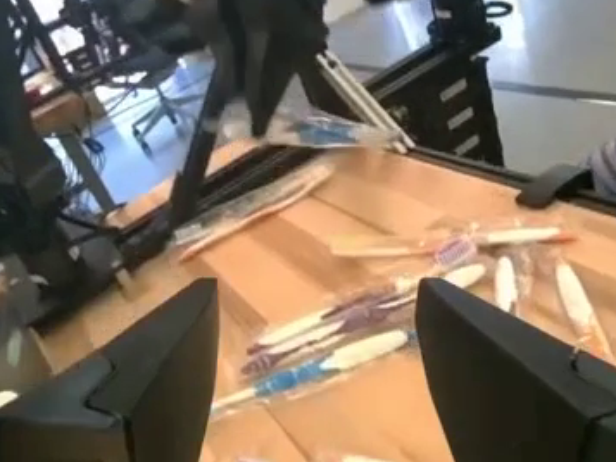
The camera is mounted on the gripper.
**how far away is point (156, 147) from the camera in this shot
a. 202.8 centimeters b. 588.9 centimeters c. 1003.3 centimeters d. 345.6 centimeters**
d

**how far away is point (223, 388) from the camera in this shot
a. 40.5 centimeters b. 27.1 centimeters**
a

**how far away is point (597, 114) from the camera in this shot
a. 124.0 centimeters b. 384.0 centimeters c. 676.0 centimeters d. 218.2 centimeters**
d

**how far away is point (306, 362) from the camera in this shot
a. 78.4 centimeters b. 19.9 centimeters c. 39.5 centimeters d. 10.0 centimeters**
c

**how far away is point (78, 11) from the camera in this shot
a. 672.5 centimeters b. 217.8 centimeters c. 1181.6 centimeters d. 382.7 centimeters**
b

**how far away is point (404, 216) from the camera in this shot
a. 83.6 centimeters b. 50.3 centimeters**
b

